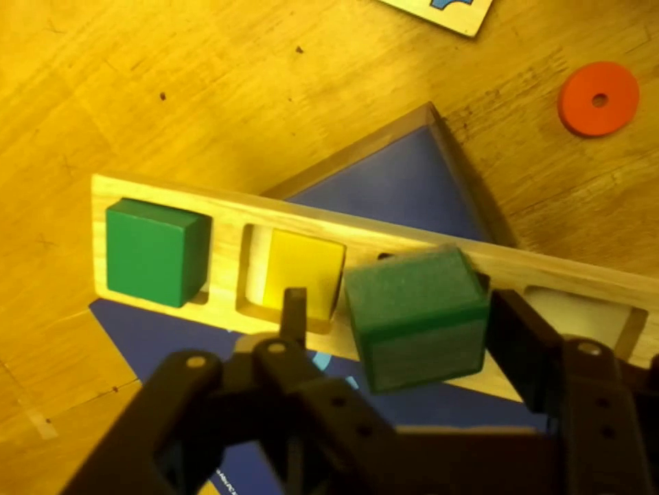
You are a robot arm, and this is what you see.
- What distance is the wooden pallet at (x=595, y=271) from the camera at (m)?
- Approximately 0.173 m.
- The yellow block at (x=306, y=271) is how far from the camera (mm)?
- Roughly 188 mm.
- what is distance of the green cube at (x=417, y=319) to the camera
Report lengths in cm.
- Roughly 15.1 cm from the viewpoint.
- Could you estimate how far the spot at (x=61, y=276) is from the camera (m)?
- Approximately 0.375 m.
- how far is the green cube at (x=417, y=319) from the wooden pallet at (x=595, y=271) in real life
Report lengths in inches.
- About 2.7 in.
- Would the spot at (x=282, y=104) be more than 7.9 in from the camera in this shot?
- Yes.
